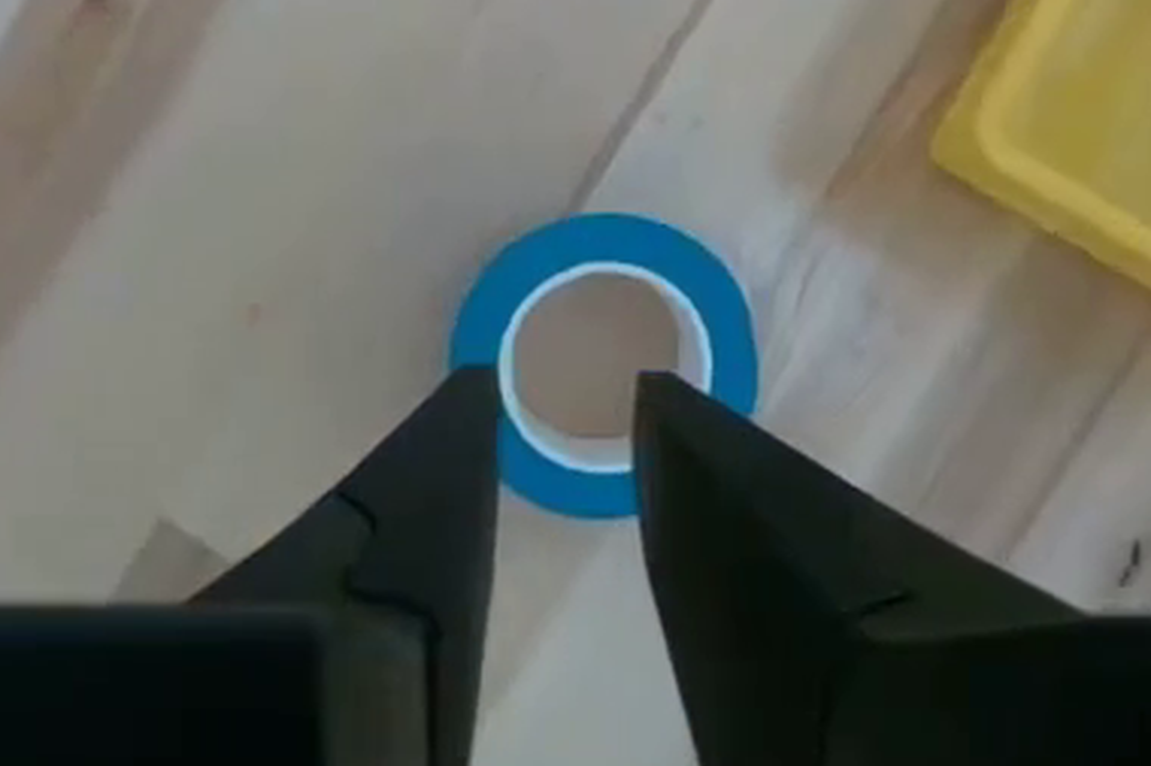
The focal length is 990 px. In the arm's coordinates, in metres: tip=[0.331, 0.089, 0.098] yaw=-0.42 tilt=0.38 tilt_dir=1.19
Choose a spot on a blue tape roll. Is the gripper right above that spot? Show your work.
Blue tape roll: pixel (570, 473)
Where the gripper would land: (527, 338)
Offset right in the image ≈ 0.007 m
Offset up in the image ≈ -0.024 m
Image right, in the arm's axes = (cos(yaw), sin(yaw)) = (cos(-0.42), sin(-0.42)) = (0.913, -0.408)
Image up, in the arm's axes = (-sin(yaw), cos(yaw)) = (0.408, 0.913)
Move = offset right * image right + offset up * image up = 0.007 * (0.913, -0.408) + (-0.024) * (0.408, 0.913) = (-0.003, -0.025) m
New position = tip + move = (0.331, 0.089) + (-0.003, -0.025) = (0.328, 0.064) m
Distance to move = sqrt((-0.003)^2 + (-0.025)^2) = 0.025 m
Lined up (within 0.02 m)? 0.025 >= 0.02, so no
